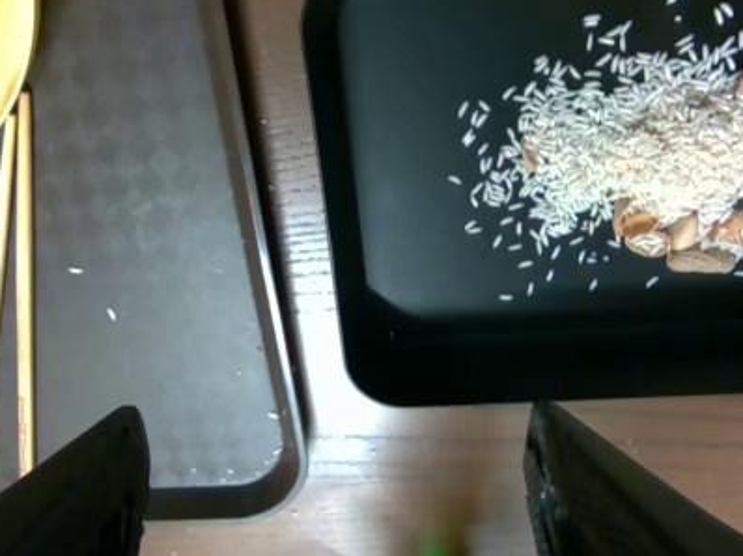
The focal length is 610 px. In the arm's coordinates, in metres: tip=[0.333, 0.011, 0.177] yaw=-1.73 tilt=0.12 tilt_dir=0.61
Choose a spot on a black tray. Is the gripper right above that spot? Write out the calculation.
Black tray: at (432, 23)
Spot straight below the gripper: (361, 171)
Error right in the picture ≈ 0.027 m
Error up in the picture ≈ 0.063 m
Picture right, in the arm's axes = (cos(yaw), sin(yaw)) = (cos(-1.73), sin(-1.73)) = (-0.159, -0.987)
Picture up, in the arm's axes = (-sin(yaw), cos(yaw)) = (0.987, -0.159)
Move = error right × picture right + error up × picture up = 0.027 × (-0.159, -0.987) + 0.063 × (0.987, -0.159) = (0.058, -0.037) m
Goal = tip + move = (0.333, 0.011) + (0.058, -0.037) = (0.391, -0.026) m
Length of the move = √(0.058² + (-0.037)²) = 0.069 m
Lined up (within 0.02 m)? 0.069 ≥ 0.02, so no
